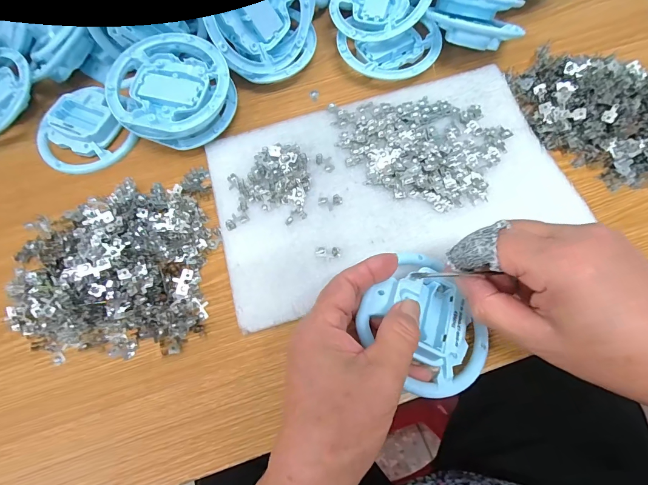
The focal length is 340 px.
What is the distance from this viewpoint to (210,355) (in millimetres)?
273

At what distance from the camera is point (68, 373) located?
0.28 meters

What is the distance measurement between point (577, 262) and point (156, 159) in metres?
0.35

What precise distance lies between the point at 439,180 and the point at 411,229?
5.5cm

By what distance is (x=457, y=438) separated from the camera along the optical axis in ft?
1.33

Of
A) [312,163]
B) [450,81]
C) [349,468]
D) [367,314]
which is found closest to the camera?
[349,468]

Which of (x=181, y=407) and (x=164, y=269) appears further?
(x=164, y=269)

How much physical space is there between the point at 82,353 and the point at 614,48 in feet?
1.95

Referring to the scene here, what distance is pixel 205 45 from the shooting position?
315mm

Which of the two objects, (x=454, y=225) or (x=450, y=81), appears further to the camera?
(x=450, y=81)

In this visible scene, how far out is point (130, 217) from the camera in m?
0.30

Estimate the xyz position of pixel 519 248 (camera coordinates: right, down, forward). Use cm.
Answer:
(10.7, 0.3, 18.7)

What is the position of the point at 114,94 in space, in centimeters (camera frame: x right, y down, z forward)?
(-18.4, -13.0, 30.0)

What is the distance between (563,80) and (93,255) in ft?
1.49

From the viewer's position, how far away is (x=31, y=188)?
33.6 centimetres

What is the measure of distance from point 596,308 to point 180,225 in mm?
298

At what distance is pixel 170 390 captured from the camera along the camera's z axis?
0.868 feet

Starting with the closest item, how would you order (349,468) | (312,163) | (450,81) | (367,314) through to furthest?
1. (349,468)
2. (367,314)
3. (312,163)
4. (450,81)

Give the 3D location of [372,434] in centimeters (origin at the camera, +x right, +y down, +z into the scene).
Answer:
(2.5, 9.6, 17.2)

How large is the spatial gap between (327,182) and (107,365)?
9.38 inches

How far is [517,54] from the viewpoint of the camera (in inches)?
14.66

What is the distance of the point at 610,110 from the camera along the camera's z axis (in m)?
0.31
